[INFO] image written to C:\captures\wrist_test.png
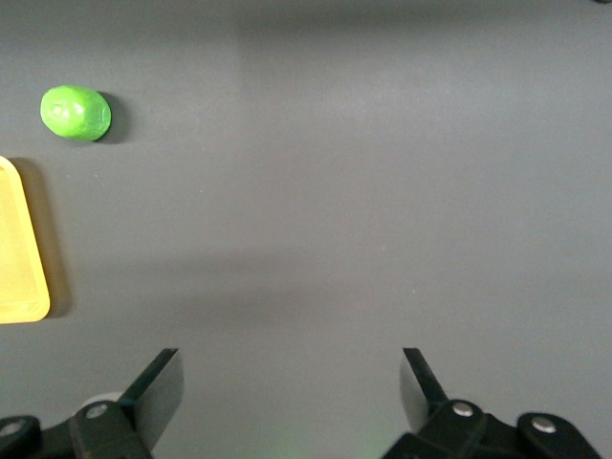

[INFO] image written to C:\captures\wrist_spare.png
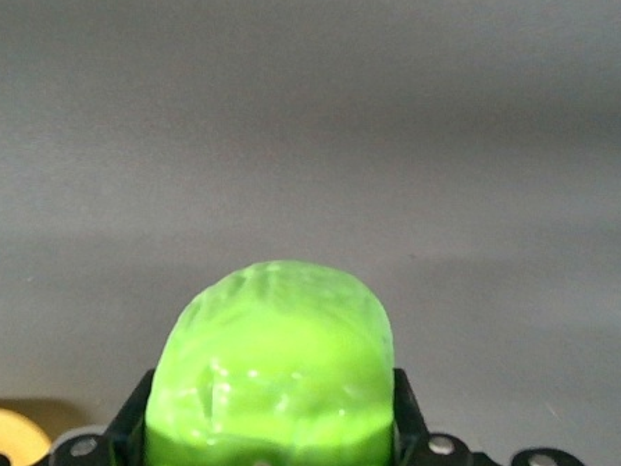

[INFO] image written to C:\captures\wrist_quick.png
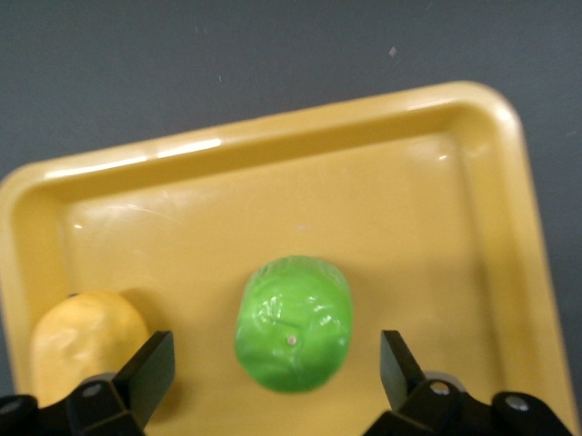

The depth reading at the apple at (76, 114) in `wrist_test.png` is 48 centimeters.
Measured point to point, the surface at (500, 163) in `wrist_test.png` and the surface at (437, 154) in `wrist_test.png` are 9 centimeters apart.
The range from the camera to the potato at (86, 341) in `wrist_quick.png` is 18 centimeters.
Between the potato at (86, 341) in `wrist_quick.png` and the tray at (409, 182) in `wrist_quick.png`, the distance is 22 centimeters.
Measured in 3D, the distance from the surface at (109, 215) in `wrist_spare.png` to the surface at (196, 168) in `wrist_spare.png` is 6 centimeters.
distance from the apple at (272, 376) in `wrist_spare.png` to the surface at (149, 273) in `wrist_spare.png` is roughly 20 centimeters
